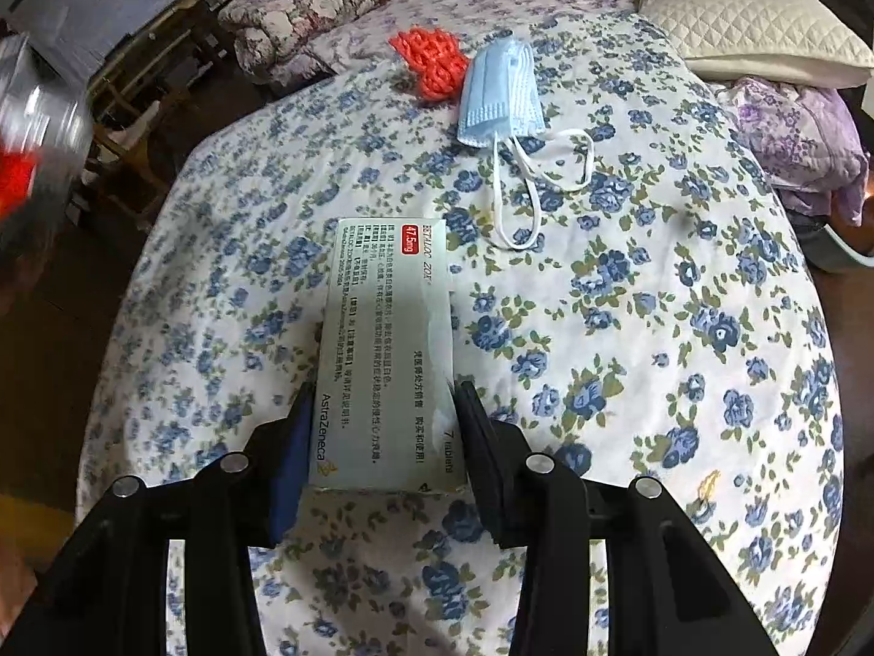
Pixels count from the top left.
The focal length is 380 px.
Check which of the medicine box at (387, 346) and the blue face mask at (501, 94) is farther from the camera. the blue face mask
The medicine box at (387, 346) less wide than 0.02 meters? no
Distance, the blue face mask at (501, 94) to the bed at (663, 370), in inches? 5.6 inches
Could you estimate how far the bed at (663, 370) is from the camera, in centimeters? 10.7 centimeters
